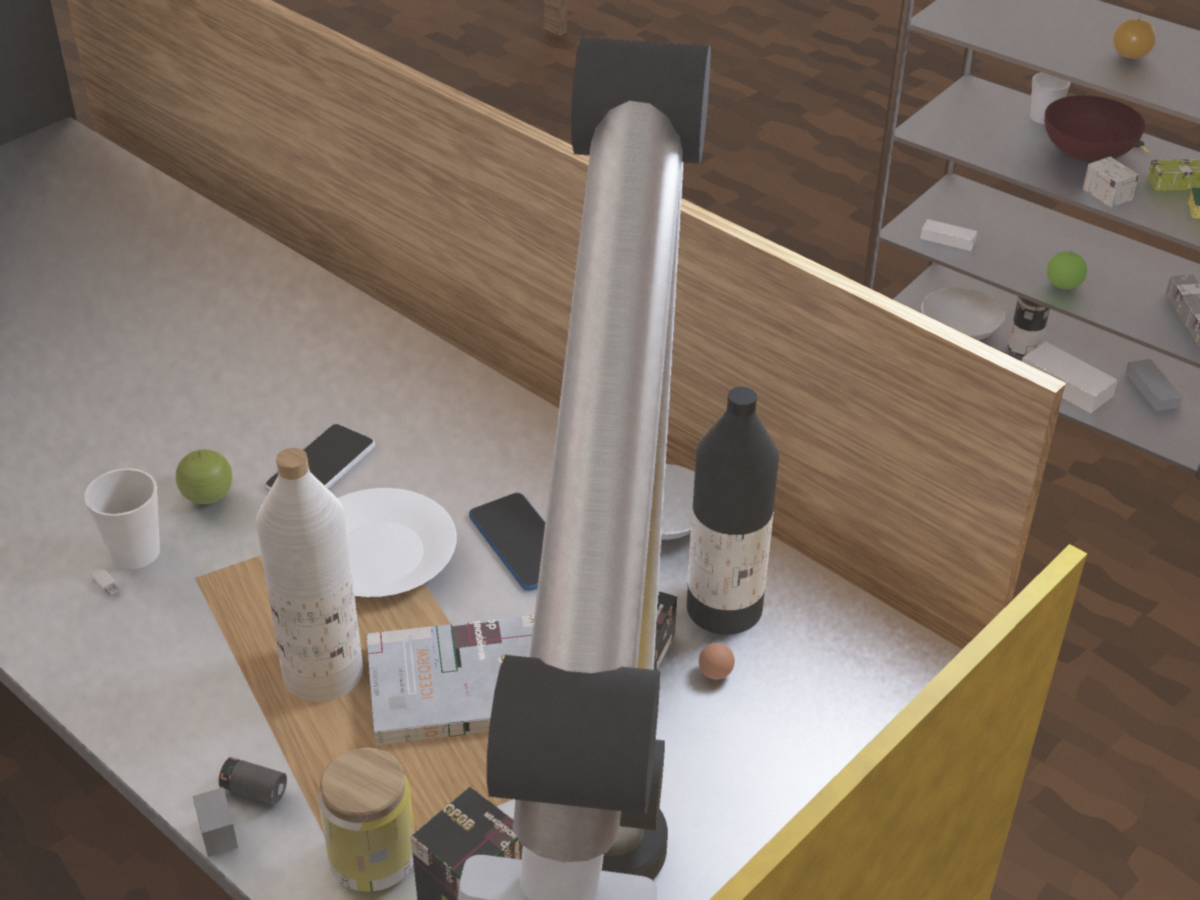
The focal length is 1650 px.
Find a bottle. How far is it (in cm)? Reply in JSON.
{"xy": [732, 519], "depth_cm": 174.6}
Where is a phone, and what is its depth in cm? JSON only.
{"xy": [513, 535], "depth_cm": 196.9}
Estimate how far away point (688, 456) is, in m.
2.108
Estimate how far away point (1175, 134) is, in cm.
417.8
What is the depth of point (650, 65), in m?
1.166
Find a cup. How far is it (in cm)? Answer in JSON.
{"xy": [126, 516], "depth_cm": 186.3}
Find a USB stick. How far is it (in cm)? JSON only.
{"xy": [104, 581], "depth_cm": 190.3}
